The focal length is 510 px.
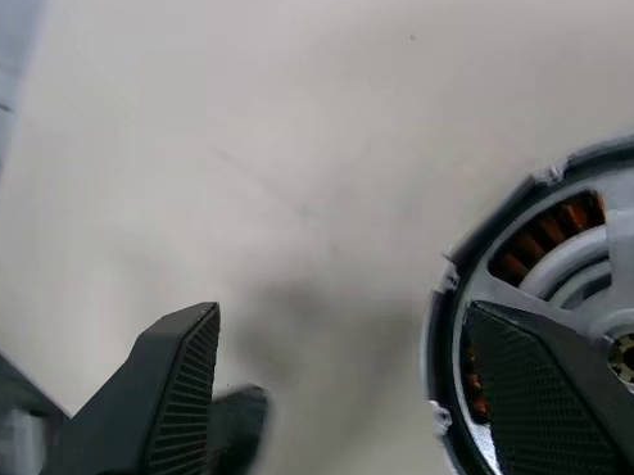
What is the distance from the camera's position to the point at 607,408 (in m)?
0.065

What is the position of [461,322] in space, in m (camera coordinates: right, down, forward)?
(0.035, 0.021, 0.125)

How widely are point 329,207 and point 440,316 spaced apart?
0.083 m

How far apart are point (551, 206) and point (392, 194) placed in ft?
0.232

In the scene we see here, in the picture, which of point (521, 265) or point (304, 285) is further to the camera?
point (304, 285)

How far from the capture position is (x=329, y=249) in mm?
196

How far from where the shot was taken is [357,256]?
187 mm

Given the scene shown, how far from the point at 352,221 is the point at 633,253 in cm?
9.9

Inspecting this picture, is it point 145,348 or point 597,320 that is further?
point 597,320

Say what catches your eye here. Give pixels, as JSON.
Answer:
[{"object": "spoked rotor", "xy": [597, 339]}]

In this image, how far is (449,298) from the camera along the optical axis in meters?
0.129

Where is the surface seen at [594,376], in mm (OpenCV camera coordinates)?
(38, 19, 71)

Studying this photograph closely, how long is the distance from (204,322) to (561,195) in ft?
0.275

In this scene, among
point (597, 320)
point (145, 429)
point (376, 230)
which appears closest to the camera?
point (145, 429)

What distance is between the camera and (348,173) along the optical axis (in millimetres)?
199

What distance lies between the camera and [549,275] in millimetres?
117

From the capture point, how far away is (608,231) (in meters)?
0.111

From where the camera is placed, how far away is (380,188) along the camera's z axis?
18.7cm
